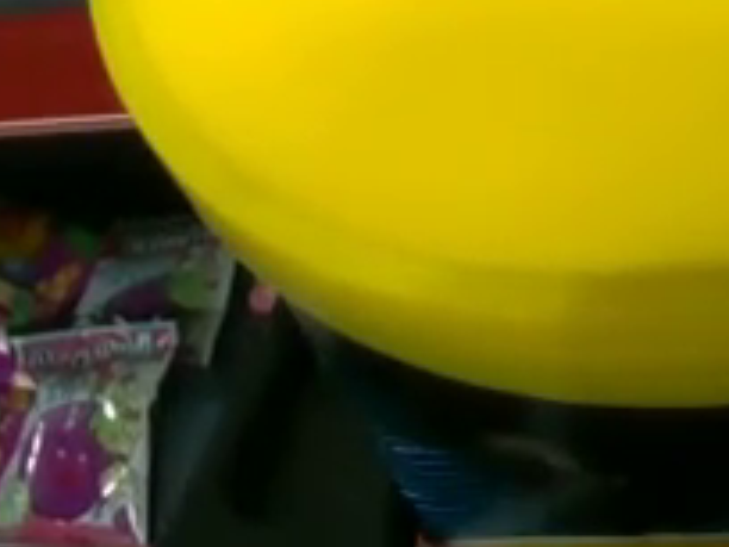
Q: Camera distance of the surface at (44, 348)? Answer in mm. Tell me briefly.
A: Roughly 786 mm.
Q: 1000 mm — is the surface at (91, 334) closer than that to the camera? Answer yes or no.
A: Yes
Q: Quick one: depth of the surface at (94, 420)? Answer in mm. Tell me briefly.
A: The camera is 748 mm from the surface at (94, 420).
Q: Along the viewing direction, how far away is the surface at (148, 248)? Answer in mm. Tell me briefly.
A: Estimated at 857 mm.
Q: What is the distance between the surface at (94, 420) and the surface at (91, 334), measured point to point? Answer in mm. Tell me briefly.
A: It's about 66 mm.
Q: What is the true 3D distance from the surface at (148, 248) to the surface at (44, 348)? Answer in mm. Tell me briefly.
A: Around 110 mm, point to point.
